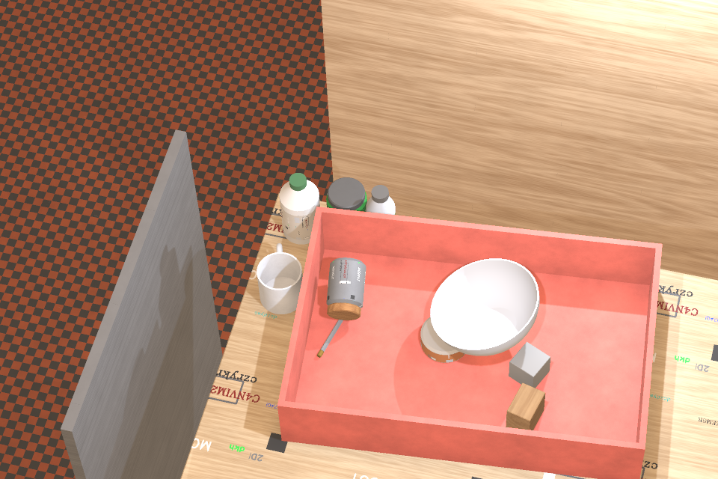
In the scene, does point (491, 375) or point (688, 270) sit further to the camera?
point (688, 270)

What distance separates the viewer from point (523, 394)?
3469 millimetres

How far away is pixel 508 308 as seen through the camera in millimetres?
3573

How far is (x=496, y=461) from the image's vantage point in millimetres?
3453

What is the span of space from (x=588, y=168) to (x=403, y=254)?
56.9cm

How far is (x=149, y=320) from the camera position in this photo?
3.74 metres

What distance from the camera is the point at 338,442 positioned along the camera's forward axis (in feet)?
11.42

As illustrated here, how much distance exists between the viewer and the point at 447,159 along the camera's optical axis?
13.731 ft

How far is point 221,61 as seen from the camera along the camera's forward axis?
4993mm

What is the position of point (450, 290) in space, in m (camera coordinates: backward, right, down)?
(-3.580, 0.158, 0.088)

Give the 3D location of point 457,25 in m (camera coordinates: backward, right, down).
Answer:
(-3.831, 0.181, -0.394)

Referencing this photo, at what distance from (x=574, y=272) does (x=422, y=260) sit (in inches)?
10.55

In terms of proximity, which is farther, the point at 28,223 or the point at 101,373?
the point at 28,223

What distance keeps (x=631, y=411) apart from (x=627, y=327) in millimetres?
166

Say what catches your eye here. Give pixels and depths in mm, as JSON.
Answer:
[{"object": "mug", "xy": [280, 281], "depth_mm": 3680}, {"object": "bowl", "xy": [485, 307], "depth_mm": 3589}]

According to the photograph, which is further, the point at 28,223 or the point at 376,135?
the point at 28,223

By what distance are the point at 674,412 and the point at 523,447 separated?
11.51 inches

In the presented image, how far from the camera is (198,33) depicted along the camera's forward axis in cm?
504.4
